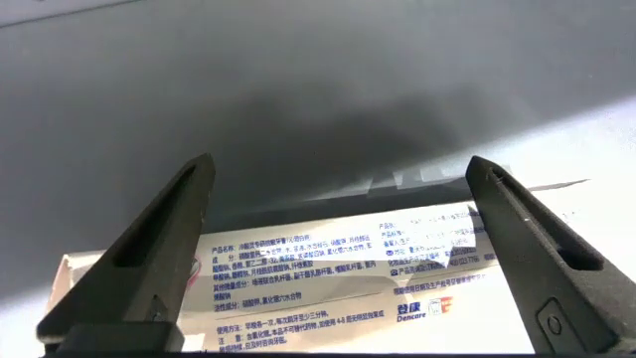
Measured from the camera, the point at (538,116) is 189 millimetres away.
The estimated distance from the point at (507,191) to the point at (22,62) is 252 millimetres.
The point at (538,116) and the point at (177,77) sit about 209 millimetres from each other.
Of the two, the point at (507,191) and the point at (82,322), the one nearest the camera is the point at (82,322).
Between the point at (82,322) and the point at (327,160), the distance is 130 millimetres.
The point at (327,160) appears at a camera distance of 177 millimetres.
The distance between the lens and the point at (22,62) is 185 millimetres.
